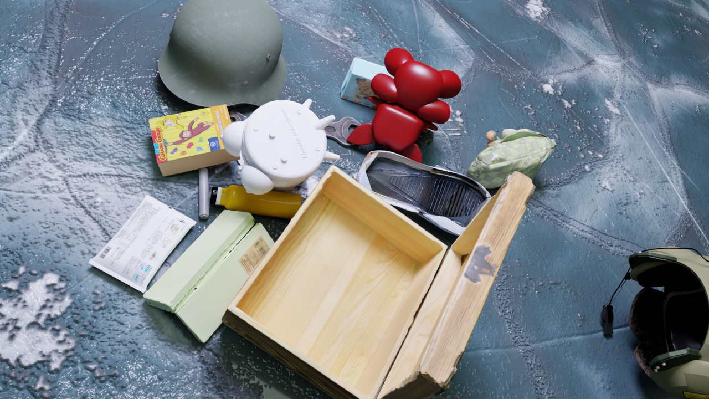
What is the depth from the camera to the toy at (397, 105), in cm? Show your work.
Edges: (401, 48), (362, 145)
Real size across the view ≈ 19.6 cm
Size in the image = √((401 - 362)² + (145 - 48)²) = 105 px
Focal length ≈ 510 px
Depth = focal length · real size / size in the image = 510 · 19.6 / 105 = 95.2 cm
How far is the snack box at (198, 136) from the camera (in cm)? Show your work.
Edges: (151, 138), (231, 122)
Real size across the view ≈ 13.4 cm
Size in the image = √((231 - 151)² + (138 - 122)²) = 82 px
Depth = focal length · real size / size in the image = 510 · 13.4 / 82 = 83.3 cm
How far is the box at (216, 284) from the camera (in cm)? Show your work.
Edges: (260, 223), (179, 318)
Real size across the view ≈ 18.7 cm
Size in the image = √((260 - 179)² + (318 - 223)²) = 125 px
Depth = focal length · real size / size in the image = 510 · 18.7 / 125 = 76.3 cm
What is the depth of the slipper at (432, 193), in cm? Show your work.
Edges: (363, 159), (476, 214)
Real size across the view ≈ 23.1 cm
Size in the image = √((476 - 363)² + (214 - 159)²) = 126 px
Depth = focal length · real size / size in the image = 510 · 23.1 / 126 = 93.5 cm
